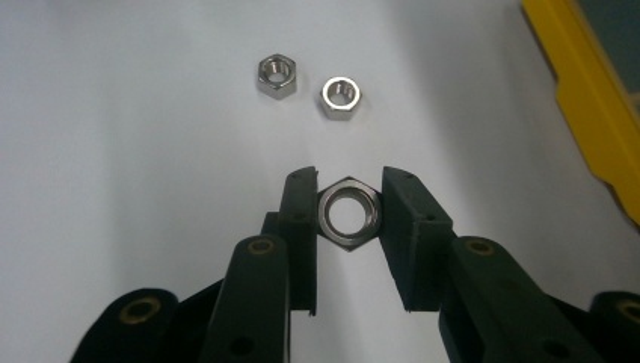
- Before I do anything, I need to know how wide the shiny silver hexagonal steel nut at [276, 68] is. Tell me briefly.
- Probably around 20 mm.
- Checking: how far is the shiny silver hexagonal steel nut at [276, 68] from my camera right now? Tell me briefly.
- I'd say 186 mm.
